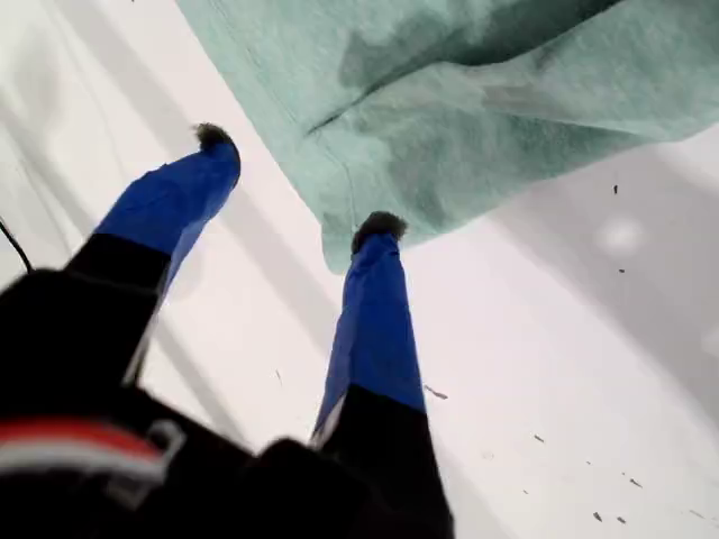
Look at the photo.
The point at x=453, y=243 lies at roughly 211 mm from the camera.
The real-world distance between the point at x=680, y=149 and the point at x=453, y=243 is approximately 80 mm.
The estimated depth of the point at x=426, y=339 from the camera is 243 mm.
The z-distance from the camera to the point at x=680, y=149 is 156 mm.
